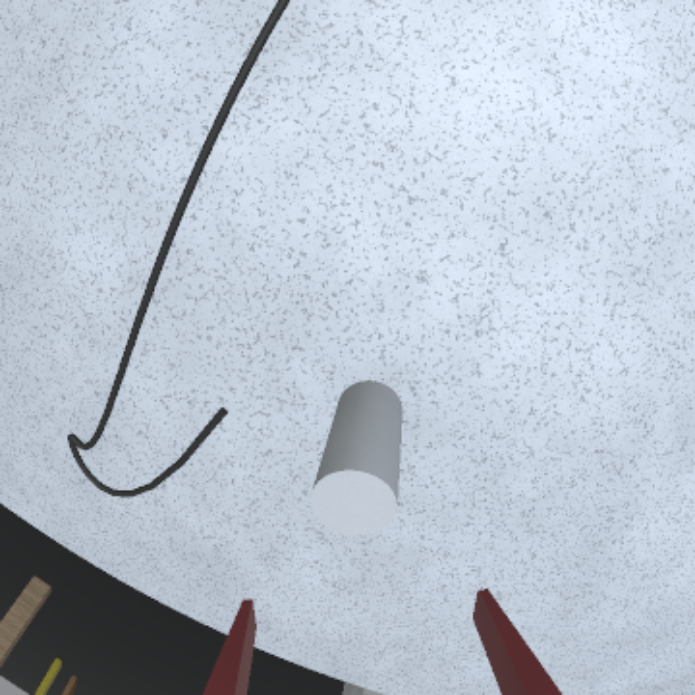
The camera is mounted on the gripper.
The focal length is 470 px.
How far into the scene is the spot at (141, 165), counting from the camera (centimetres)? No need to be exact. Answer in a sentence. The camera is separated from the spot at (141, 165) by 15 centimetres.
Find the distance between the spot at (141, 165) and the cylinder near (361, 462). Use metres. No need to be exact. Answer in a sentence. From the spot at (141, 165) to the cylinder near (361, 462) it is 0.13 metres.
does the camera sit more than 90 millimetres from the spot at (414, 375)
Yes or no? yes
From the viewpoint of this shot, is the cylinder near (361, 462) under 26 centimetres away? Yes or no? yes
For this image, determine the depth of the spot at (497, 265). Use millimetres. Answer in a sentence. The spot at (497, 265) has a depth from the camera of 149 millimetres.
